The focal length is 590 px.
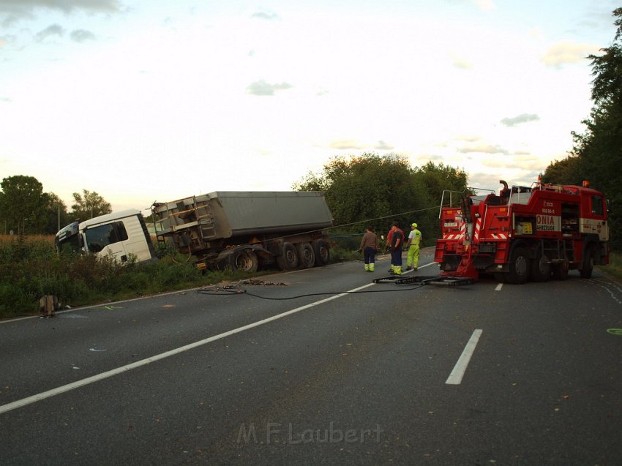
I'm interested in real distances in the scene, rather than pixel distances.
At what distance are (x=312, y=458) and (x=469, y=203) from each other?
13.4 meters

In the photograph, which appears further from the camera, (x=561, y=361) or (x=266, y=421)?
(x=561, y=361)

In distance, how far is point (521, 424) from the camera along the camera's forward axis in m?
4.73

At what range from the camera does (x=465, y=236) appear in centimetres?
1655

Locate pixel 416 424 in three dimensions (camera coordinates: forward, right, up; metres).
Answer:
(4.74, 0.85, -1.54)

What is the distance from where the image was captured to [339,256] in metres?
30.1

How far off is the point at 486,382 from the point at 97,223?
15.1 meters

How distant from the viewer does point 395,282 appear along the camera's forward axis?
1552 cm

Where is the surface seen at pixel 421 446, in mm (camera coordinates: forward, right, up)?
(4273, 798, -1549)

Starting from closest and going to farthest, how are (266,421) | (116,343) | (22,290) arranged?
(266,421), (116,343), (22,290)

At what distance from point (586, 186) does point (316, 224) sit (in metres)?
10.7

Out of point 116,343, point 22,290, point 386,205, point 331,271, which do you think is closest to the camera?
point 116,343

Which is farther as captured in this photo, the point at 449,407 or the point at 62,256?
the point at 62,256

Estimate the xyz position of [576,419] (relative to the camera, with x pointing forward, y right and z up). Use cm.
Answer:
(486, 219, -154)

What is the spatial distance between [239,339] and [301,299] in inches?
185

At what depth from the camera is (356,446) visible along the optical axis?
14.1 ft

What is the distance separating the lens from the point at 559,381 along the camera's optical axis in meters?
6.05

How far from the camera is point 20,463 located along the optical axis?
4.03 m

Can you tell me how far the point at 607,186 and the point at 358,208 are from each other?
59.2ft

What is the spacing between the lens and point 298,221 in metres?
24.0

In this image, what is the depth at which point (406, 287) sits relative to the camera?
15.1 metres

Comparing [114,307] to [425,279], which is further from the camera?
[425,279]

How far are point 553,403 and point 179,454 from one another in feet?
10.9
